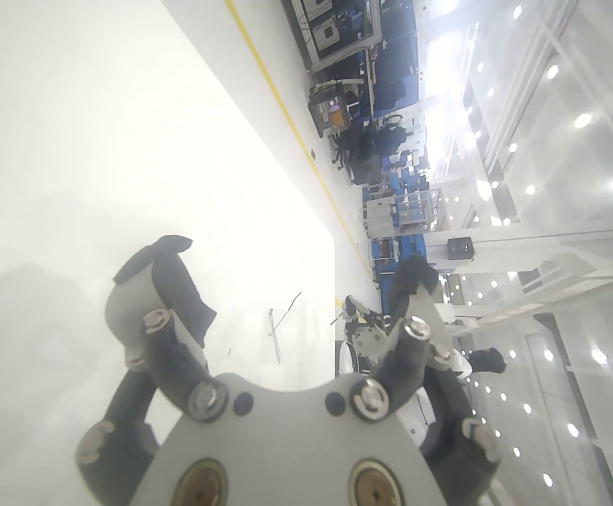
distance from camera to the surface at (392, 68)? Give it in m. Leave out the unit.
2.53
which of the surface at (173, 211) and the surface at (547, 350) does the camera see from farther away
surface at (547, 350)
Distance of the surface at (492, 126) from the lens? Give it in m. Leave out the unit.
7.22
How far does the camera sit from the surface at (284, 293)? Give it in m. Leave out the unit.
0.46
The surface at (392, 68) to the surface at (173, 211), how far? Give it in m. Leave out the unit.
3.38
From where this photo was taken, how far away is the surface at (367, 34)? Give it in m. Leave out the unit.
2.45
